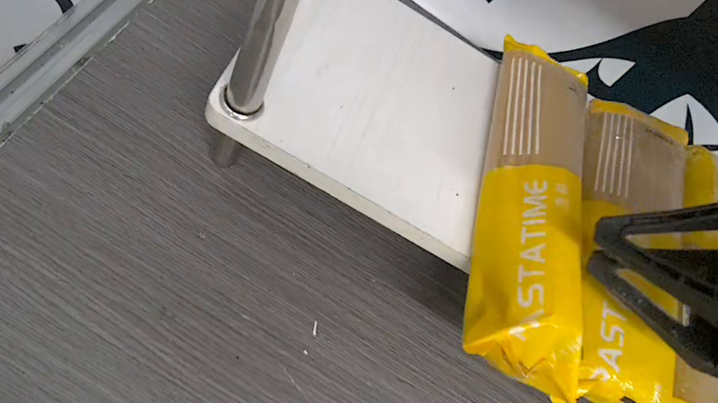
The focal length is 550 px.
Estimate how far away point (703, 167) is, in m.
0.483
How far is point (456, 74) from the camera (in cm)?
46.7
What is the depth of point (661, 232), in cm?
30.4
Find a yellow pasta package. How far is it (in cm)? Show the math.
Location: (524, 288)
Opposite edges: (477, 216), (580, 224)
Size in pixels = √((580 − 477)² + (224 − 216)²) = 103 px
Actual size ≈ 6.7 cm
Distance = focal length × actual size ÷ size in pixels = 550 × 6.7 ÷ 103 = 35.8 cm
